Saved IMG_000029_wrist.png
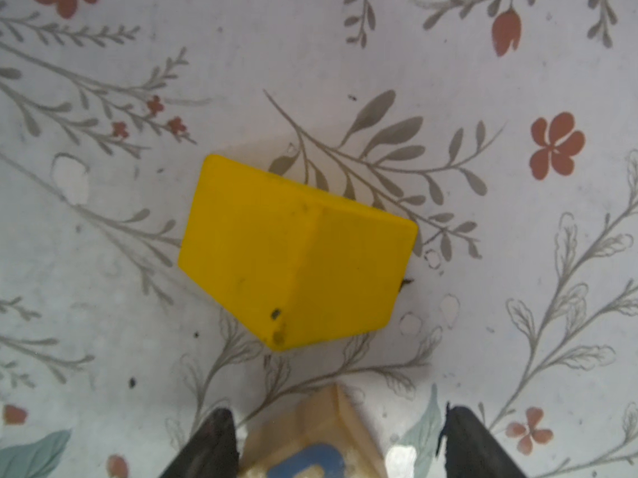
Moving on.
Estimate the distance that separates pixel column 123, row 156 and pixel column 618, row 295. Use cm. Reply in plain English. Roughly 14.1 cm in a straight line.
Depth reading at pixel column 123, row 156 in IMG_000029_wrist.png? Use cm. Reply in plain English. About 9.7 cm from the camera.
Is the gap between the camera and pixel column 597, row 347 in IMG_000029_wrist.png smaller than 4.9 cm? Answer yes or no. No.
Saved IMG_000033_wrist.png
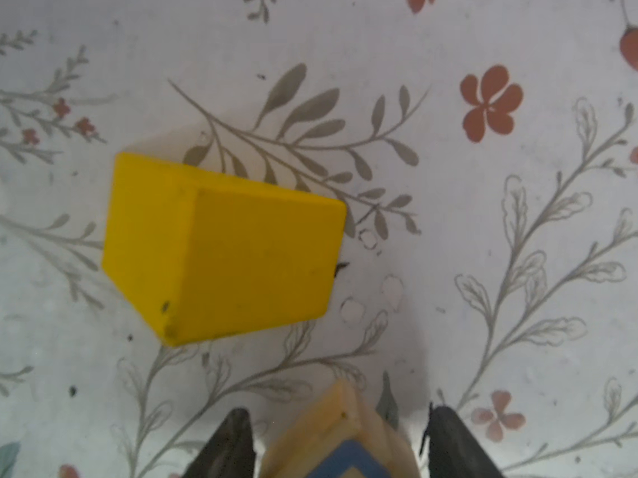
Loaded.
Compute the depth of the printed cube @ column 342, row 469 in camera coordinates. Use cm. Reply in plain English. It's roughly 8.4 cm from the lens.
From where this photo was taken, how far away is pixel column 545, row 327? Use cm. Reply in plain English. The camera is 10.0 cm from pixel column 545, row 327.
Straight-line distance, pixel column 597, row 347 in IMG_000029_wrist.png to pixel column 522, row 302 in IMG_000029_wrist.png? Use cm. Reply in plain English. The distance is about 2.8 cm.
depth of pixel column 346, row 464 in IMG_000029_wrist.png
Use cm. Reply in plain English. It's roughly 9.7 cm from the lens.
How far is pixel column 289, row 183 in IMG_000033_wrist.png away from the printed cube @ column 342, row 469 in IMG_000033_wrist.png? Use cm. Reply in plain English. approx 6.2 cm
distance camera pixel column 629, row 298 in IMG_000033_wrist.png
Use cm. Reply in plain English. Roughly 9.8 cm.
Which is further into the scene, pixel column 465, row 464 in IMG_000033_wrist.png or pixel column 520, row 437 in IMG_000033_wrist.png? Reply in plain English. Looks like pixel column 520, row 437 in IMG_000033_wrist.png.
